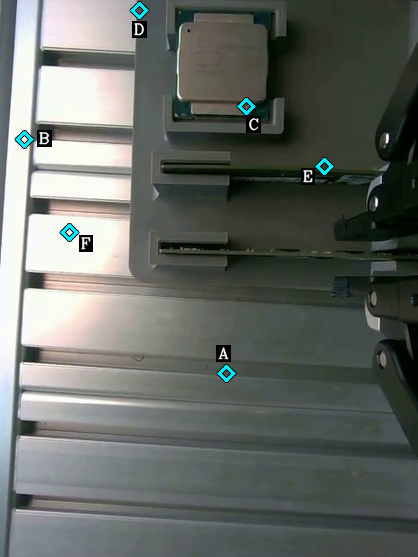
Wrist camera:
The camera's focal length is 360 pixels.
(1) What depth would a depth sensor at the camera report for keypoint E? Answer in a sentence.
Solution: Keypoint E sits about 17.9 centimetres away.
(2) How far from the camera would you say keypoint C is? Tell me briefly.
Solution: About 16.9 centimetres from the camera.
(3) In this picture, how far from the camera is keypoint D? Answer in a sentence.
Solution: It's about 18.2 centimetres away.
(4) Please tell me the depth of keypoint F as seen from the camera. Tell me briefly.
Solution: Looks like 18.9 centimetres.
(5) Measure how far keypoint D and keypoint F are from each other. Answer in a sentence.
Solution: They're about 12.1 centimetres apart.
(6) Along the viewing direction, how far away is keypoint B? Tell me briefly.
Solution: Somewhere near 19.0 centimetres.
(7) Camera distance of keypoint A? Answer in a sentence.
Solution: It's 18.8 centimetres away.
